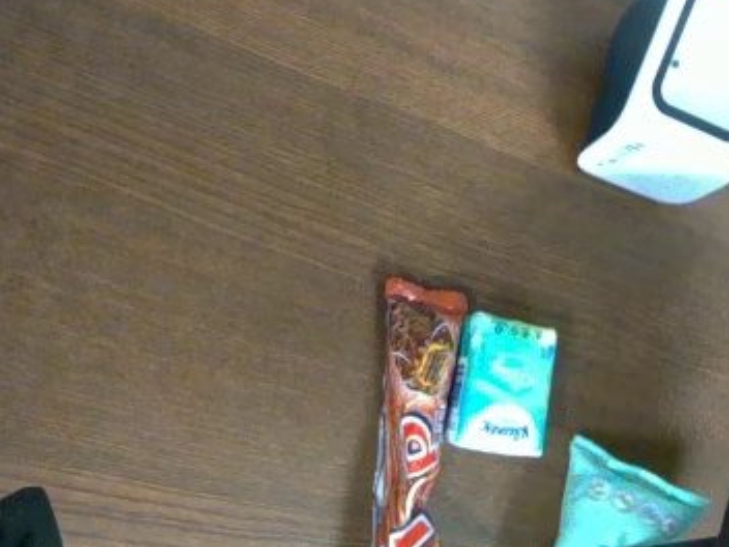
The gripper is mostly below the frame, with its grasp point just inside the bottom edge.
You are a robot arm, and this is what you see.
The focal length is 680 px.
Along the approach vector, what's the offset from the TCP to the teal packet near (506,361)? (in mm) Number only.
250
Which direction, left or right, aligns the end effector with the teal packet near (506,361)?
right
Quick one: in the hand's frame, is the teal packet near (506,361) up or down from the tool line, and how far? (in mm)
133 down
